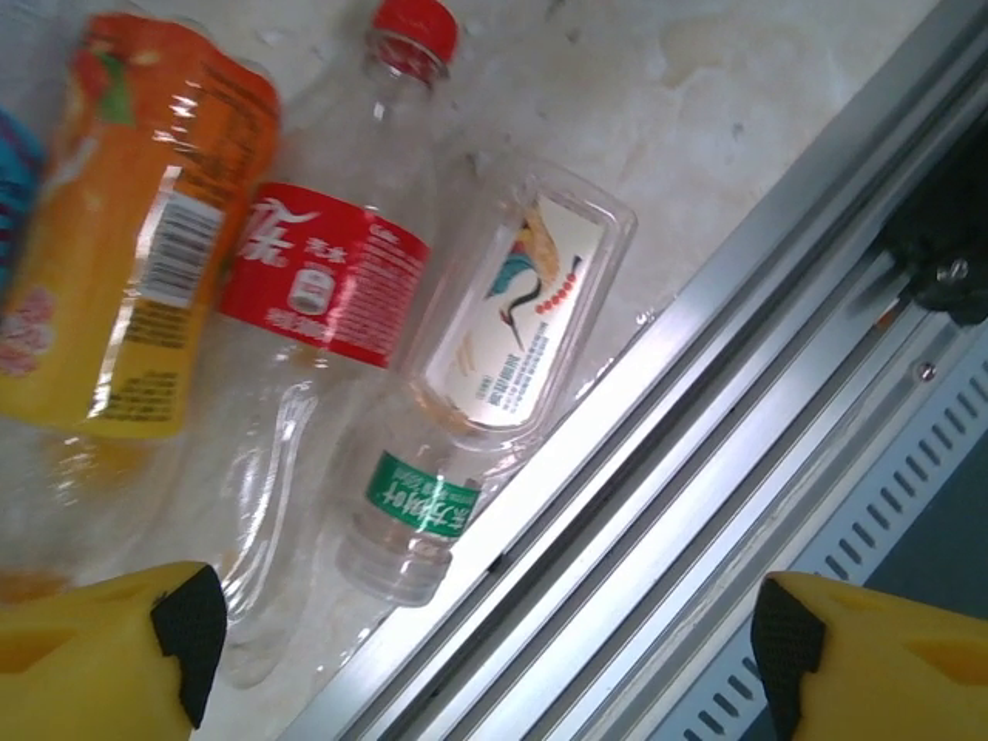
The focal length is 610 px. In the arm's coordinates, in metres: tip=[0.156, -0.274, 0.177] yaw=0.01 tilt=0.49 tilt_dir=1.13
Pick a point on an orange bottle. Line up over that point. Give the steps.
Orange bottle: at (139, 263)
Going straight down, the gripper lands at: (409, 469)
Gap right in the picture: about -0.080 m
Gap up in the picture: about 0.066 m
Picture right, in the arm's axes = (cos(yaw), sin(yaw)) = (cos(0.01), sin(0.01)) = (1.000, 0.010)
Picture up, in the arm's axes = (-sin(yaw), cos(yaw)) = (-0.010, 1.000)
Move = gap right * picture right + gap up * picture up = -0.080 * (1.000, 0.010) + 0.066 * (-0.010, 1.000) = (-0.081, 0.065) m
Target = tip + move = (0.156, -0.274) + (-0.081, 0.065) = (0.075, -0.209) m
Length of the move = sqrt((-0.081)^2 + 0.065^2) = 0.104 m
Already lined up (within 0.02 m)? 0.104 >= 0.02, so no
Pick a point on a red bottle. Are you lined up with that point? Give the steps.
Red bottle: at (317, 278)
Going straight down, the gripper lands at: (409, 469)
Gap right in the picture: about -0.029 m
Gap up in the picture: about 0.062 m
Picture right, in the arm's axes = (cos(yaw), sin(yaw)) = (cos(0.01), sin(0.01)) = (1.000, 0.010)
Picture up, in the arm's axes = (-sin(yaw), cos(yaw)) = (-0.010, 1.000)
Move = gap right * picture right + gap up * picture up = -0.029 * (1.000, 0.010) + 0.062 * (-0.010, 1.000) = (-0.030, 0.062) m
Target = tip + move = (0.156, -0.274) + (-0.030, 0.062) = (0.126, -0.212) m
Length of the move = sqrt((-0.030)^2 + 0.062^2) = 0.069 m
Lined up (within 0.02 m)? 0.069 >= 0.02, so no
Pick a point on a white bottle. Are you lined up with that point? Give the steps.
White bottle: at (502, 348)
Going straight down, the gripper lands at: (409, 469)
Gap right in the picture: about 0.029 m
Gap up in the picture: about 0.042 m
Picture right, in the arm's axes = (cos(yaw), sin(yaw)) = (cos(0.01), sin(0.01)) = (1.000, 0.010)
Picture up, in the arm's axes = (-sin(yaw), cos(yaw)) = (-0.010, 1.000)
Move = gap right * picture right + gap up * picture up = 0.029 * (1.000, 0.010) + 0.042 * (-0.010, 1.000) = (0.029, 0.042) m
Target = tip + move = (0.156, -0.274) + (0.029, 0.042) = (0.185, -0.232) m
Length of the move = sqrt(0.029^2 + 0.042^2) = 0.051 m
Lined up (within 0.02 m)? 0.051 >= 0.02, so no
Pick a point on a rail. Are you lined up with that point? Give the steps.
Rail: at (726, 402)
Going straight down, the gripper lands at: (409, 469)
Gap right in the picture: about 0.154 m
Gap up in the picture: about 0.019 m
Picture right, in the arm's axes = (cos(yaw), sin(yaw)) = (cos(0.01), sin(0.01)) = (1.000, 0.010)
Picture up, in the arm's axes = (-sin(yaw), cos(yaw)) = (-0.010, 1.000)
Move = gap right * picture right + gap up * picture up = 0.154 * (1.000, 0.010) + 0.019 * (-0.010, 1.000) = (0.154, 0.021) m
Target = tip + move = (0.156, -0.274) + (0.154, 0.021) = (0.310, -0.253) m
Length of the move = sqrt(0.154^2 + 0.021^2) = 0.155 m
Lined up (within 0.02 m)? 0.155 >= 0.02, so no
